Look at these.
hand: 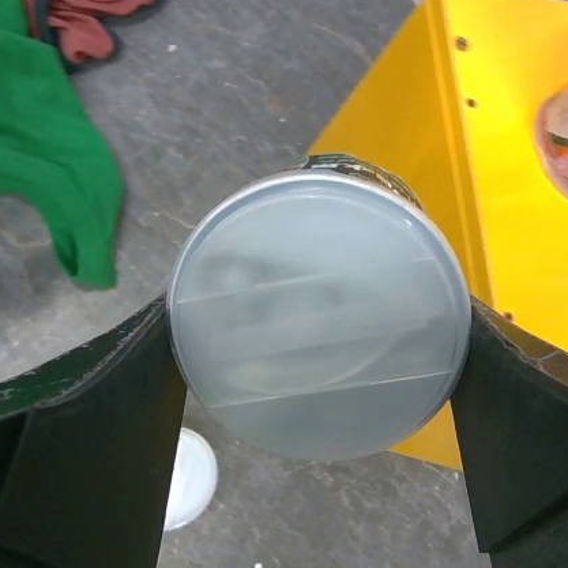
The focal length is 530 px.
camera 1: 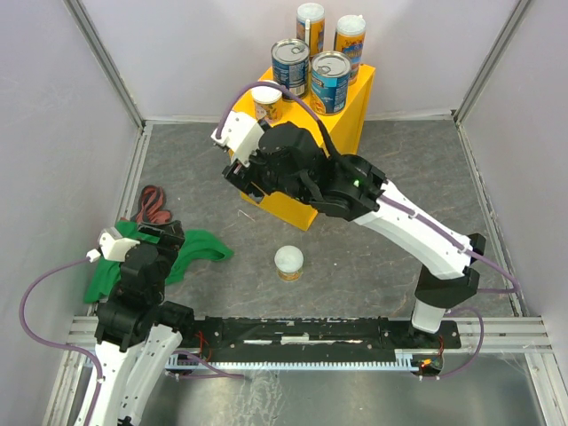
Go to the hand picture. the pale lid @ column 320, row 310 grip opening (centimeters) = 6.9
